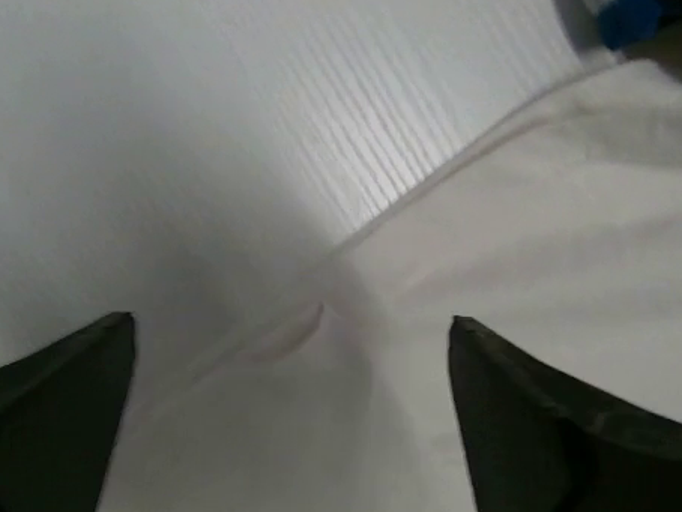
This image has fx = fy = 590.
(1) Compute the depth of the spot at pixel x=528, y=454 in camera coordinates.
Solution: The depth is 95 mm.
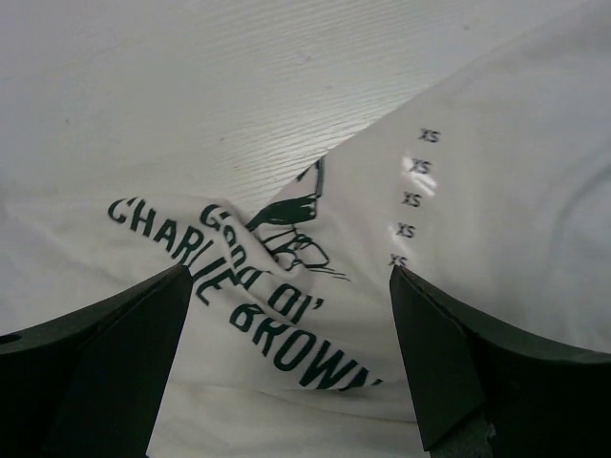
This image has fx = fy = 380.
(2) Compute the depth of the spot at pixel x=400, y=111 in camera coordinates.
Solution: The depth is 214 mm.
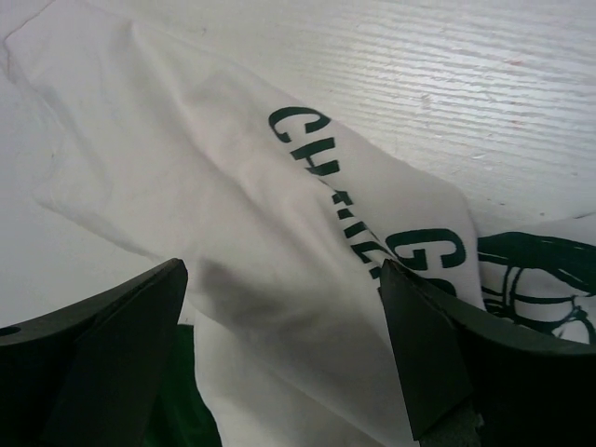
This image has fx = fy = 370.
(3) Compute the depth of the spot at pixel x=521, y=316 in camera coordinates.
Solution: The depth is 134 mm.
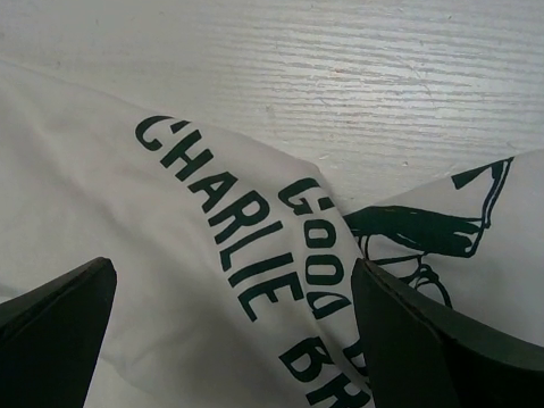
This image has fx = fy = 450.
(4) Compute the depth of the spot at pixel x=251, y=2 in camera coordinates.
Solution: The depth is 193 mm.
